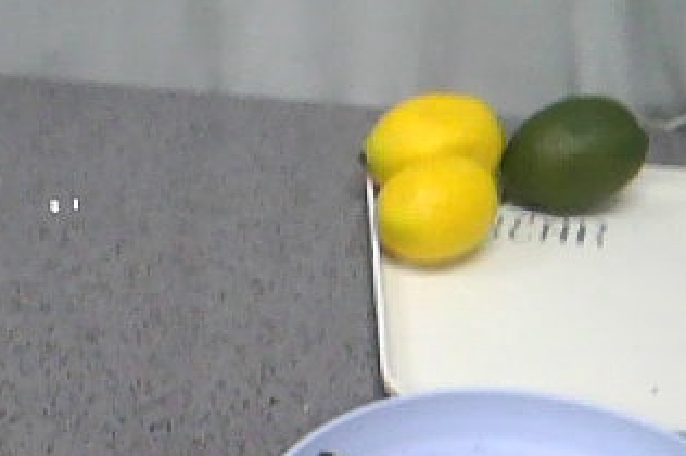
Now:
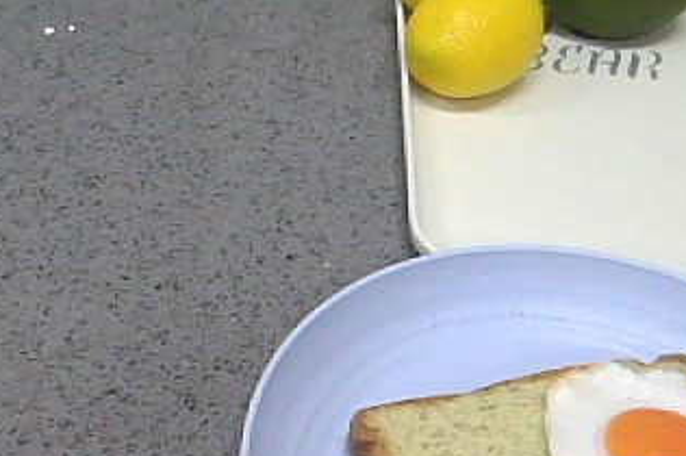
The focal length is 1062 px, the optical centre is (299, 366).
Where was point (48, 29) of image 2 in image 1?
[54, 205]
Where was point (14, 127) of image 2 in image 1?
[22, 289]
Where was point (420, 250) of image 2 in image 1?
[390, 393]
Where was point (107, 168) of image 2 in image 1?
[106, 324]
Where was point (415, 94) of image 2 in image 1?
[385, 258]
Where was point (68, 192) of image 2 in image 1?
[70, 344]
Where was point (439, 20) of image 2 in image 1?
[405, 197]
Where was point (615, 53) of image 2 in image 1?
[564, 223]
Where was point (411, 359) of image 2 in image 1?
out of view
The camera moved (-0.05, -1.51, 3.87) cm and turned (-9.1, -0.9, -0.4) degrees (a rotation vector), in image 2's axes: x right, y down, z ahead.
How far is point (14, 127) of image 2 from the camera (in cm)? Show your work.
Same point in image 1: (22, 289)
Lens distortion: small
Corrected for the turn = (22, 289) rotated by (9.1, 0.9, 0.4) degrees = (34, 115)
Parallax in x = 34 - 14 = 20 px
Pixels from centre = 34 - 299 = -265 px
Depth = (focal length · move right - pixels from centre · move ahead) / parallax = (1062 · (-0.05) - (-265) · 3.87) / 20 = (-53.1 - (-1025.55)) / 20 = 972.45 / 20 = 48.6 cm
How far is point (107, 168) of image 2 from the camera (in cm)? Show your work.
Same point in image 1: (106, 324)
Lens distortion: small
Corrected for the turn = (106, 324) rotated by (9.1, 0.9, 0.4) degrees = (121, 152)
Parallax in y = 152 - 168 = -16 px
Pixels from centre = 152 - 366 = -214 px
Depth = (focal length · move down - pixels from centre · move ahead) / parallax = (1062 · (-1.51) - (-214) · 3.87) / (-16) = (-1603.62 - (-828.18)) / (-16) = -775.44 / (-16) = 48.5 cm
